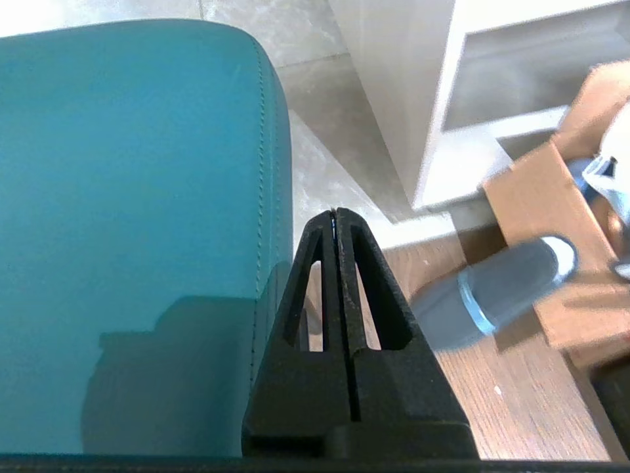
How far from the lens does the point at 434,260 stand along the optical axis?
33.07 inches

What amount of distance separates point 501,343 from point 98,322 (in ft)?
2.29

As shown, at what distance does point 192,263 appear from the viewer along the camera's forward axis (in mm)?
205

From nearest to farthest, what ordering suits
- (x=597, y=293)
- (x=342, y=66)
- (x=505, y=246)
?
(x=597, y=293), (x=505, y=246), (x=342, y=66)

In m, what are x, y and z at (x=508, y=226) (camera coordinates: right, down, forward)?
(0.325, -0.016, 0.720)

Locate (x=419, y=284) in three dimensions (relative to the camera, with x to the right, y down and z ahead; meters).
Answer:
(0.198, 0.092, 0.815)

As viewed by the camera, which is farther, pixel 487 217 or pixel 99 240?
pixel 487 217

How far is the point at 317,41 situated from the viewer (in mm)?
1192

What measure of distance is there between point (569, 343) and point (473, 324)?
13.0 cm

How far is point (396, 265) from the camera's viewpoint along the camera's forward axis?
2.738 ft

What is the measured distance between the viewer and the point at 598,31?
91.4cm

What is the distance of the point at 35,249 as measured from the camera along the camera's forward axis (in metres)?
0.21

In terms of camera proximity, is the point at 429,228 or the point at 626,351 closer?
the point at 626,351

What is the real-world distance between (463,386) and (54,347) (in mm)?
657

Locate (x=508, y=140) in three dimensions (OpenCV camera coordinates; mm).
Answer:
(372, -185, 821)

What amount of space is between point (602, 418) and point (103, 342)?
766 millimetres

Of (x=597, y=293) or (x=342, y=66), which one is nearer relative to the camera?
(x=597, y=293)

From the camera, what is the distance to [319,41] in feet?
3.91

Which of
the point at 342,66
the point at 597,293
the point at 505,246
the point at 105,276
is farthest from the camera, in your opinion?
the point at 342,66

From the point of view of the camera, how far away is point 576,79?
2.861 feet

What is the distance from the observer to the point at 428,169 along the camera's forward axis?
78.2 centimetres

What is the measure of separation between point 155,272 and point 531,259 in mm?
592

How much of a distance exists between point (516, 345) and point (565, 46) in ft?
2.12
